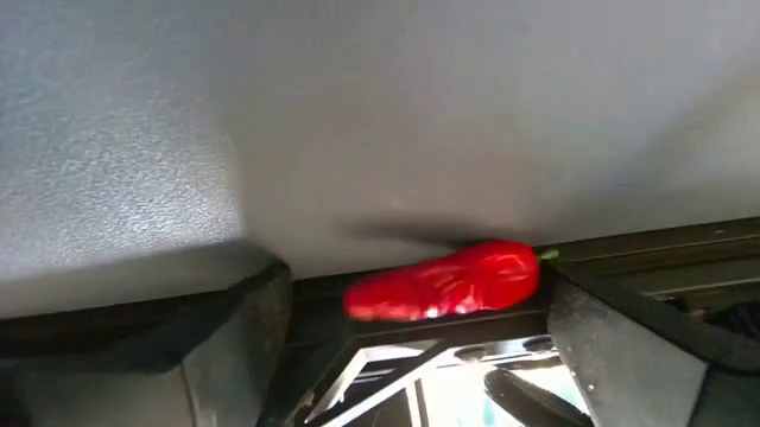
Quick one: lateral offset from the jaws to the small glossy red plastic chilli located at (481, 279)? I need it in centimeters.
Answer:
1.5 centimeters to the right
